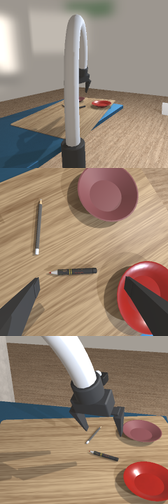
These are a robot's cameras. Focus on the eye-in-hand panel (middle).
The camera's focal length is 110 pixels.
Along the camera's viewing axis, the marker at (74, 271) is 229 millimeters out.
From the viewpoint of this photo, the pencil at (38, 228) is 228 millimeters away.
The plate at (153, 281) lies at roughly 275 millimeters from the camera.
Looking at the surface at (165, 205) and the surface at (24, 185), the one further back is the surface at (165, 205).
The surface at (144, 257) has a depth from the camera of 282 millimeters.
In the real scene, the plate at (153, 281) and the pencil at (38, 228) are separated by 280 millimeters, point to point.
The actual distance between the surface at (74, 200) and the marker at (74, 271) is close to 162 millimeters.
